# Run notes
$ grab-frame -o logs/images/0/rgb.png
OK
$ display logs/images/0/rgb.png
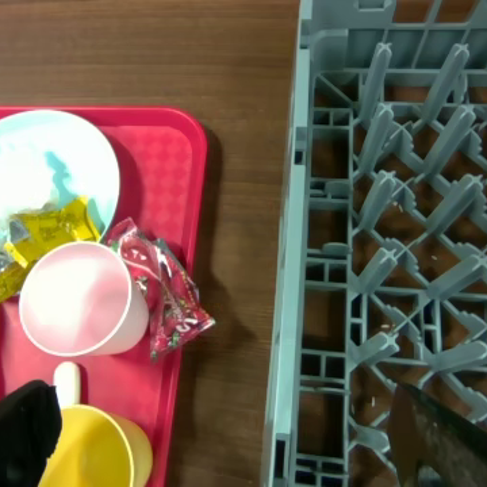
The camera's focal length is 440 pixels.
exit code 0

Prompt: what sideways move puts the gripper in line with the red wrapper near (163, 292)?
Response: Lining my fingers up with the red wrapper near (163, 292) takes a sideways move of 0.043 m left.

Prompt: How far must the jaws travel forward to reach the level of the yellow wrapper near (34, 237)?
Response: The gripper's remaining advance to be level with the yellow wrapper near (34, 237) is 0.235 m.

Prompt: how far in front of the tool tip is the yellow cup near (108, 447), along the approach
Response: The gripper's remaining advance to be level with the yellow cup near (108, 447) is 0.157 m.

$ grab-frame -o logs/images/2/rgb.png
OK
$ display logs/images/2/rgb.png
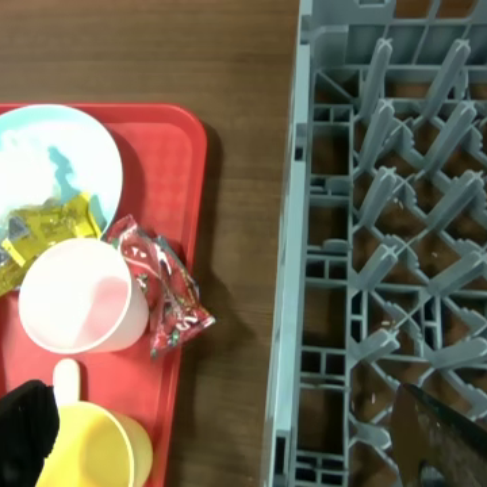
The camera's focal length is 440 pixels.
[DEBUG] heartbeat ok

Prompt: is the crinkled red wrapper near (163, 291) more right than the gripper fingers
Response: no

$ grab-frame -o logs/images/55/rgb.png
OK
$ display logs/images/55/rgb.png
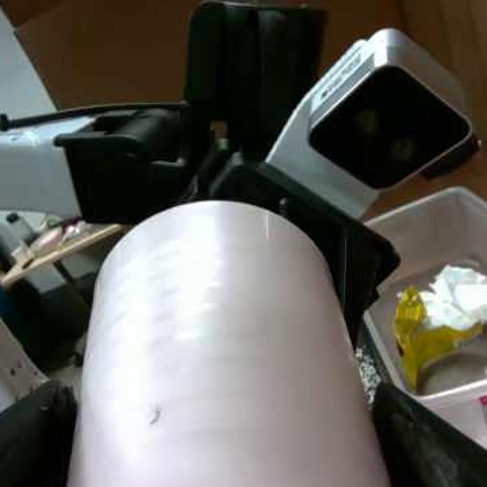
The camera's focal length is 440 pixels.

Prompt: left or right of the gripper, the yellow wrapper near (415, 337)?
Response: To bring the tool in line with the yellow wrapper near (415, 337), nudge it right.

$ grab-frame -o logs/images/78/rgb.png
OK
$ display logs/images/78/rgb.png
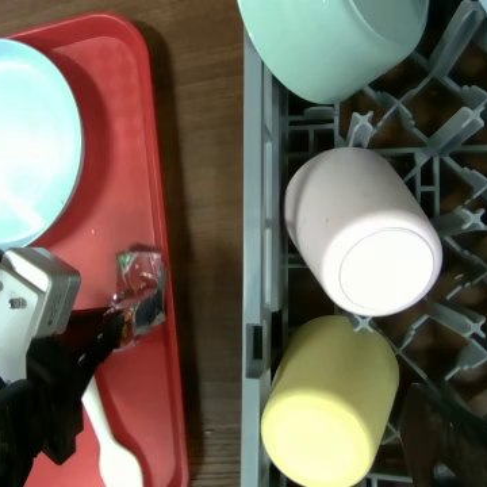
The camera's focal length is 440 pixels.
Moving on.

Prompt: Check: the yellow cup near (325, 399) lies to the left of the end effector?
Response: no

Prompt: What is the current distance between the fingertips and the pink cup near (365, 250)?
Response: From the end effector fingertips to the pink cup near (365, 250) it is 0.124 m.

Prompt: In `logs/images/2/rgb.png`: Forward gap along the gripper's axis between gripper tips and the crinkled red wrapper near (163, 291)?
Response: The approach-axis offset between the TCP and the crinkled red wrapper near (163, 291) is 0.209 m.

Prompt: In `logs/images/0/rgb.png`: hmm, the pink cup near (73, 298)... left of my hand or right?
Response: The pink cup near (73, 298) is positioned to the gripper's left.

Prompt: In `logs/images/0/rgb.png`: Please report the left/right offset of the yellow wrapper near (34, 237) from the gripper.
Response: To line the gripper up with the yellow wrapper near (34, 237), it needs to move 0.143 m left.

